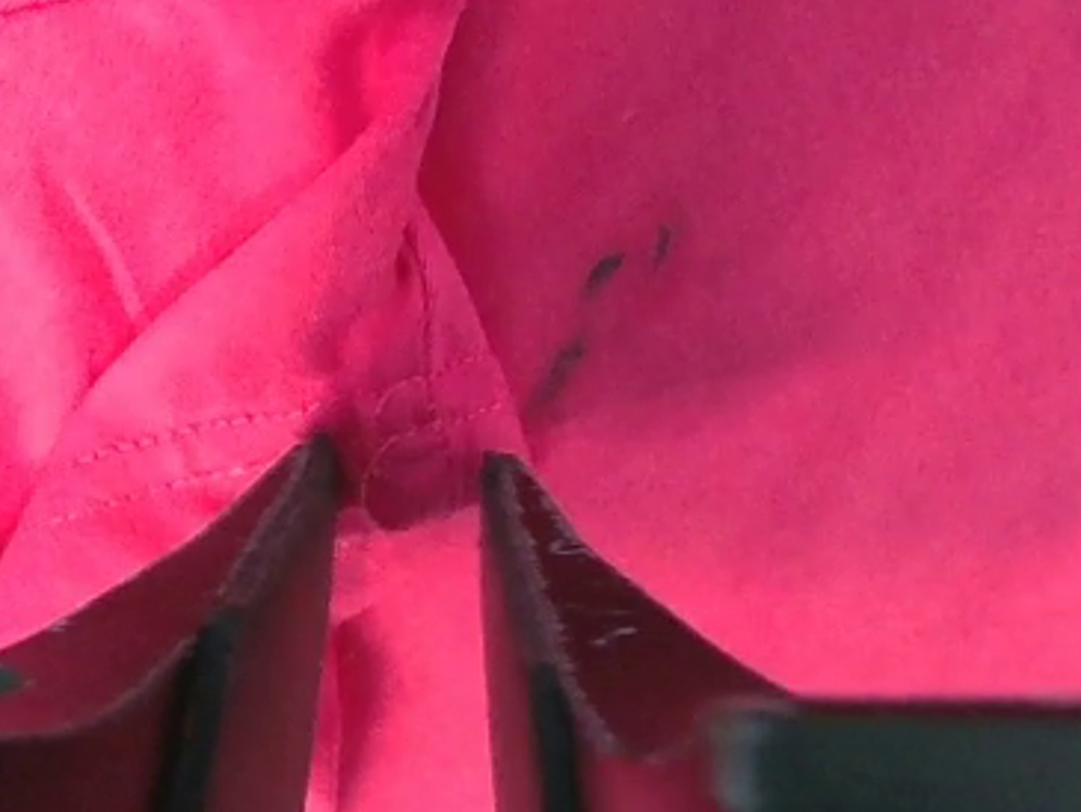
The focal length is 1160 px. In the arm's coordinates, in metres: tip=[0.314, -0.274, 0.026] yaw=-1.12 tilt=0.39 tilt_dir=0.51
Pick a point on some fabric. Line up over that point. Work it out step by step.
Fabric: at (789, 78)
Spot straight below the gripper: (408, 452)
Error right in the image ≈ 0.044 m
Error up in the image ≈ 0.050 m
Image right, in the arm's axes = (cos(yaw), sin(yaw)) = (cos(-1.12), sin(-1.12)) = (0.436, -0.900)
Image up, in the arm's axes = (-sin(yaw), cos(yaw)) = (0.900, 0.436)
Move = error right × image right + error up × image up = 0.044 × (0.436, -0.900) + 0.050 × (0.900, 0.436) = (0.064, -0.018) m
New position = tip + move = (0.314, -0.274) + (0.064, -0.018) = (0.378, -0.292) m
Length of the move = √(0.064² + (-0.018)²) = 0.066 m
Already lined up (within 0.02 m)? 0.066 ≥ 0.02, so no
